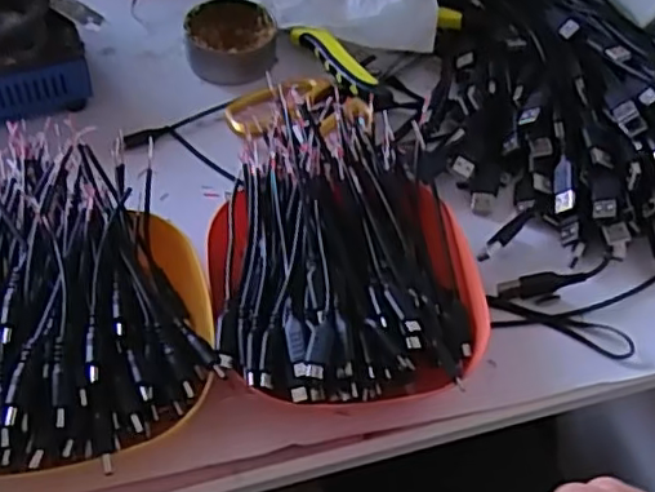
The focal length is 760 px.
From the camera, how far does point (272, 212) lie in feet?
1.30

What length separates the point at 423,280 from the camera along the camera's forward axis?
399 millimetres

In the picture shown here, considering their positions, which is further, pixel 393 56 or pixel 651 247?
pixel 393 56

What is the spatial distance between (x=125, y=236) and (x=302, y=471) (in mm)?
146

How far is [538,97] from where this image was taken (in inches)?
18.99

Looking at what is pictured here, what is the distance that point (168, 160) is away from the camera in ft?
1.56

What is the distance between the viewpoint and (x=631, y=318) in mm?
425

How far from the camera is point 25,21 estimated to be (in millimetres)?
464

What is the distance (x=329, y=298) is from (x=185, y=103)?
0.21 meters

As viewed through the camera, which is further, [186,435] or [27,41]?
[27,41]

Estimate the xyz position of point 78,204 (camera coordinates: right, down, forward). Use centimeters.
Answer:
(-13.1, -2.2, 39.3)

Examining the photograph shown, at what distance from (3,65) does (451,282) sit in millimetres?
299

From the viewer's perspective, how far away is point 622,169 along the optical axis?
17.61 inches

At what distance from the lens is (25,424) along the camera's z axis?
0.32 metres

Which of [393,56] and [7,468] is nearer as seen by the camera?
[7,468]

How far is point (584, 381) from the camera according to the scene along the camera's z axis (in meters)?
0.40

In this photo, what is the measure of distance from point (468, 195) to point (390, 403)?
0.15 metres

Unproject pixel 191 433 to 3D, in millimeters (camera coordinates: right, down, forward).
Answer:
(-66, 90, 365)

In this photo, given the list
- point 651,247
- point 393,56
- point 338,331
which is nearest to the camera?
point 338,331

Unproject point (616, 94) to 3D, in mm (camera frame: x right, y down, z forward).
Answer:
(175, -92, 473)

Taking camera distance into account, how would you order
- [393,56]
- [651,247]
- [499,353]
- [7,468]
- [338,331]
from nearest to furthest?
[7,468] → [338,331] → [499,353] → [651,247] → [393,56]

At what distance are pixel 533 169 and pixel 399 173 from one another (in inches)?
3.74

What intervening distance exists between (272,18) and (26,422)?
0.34m
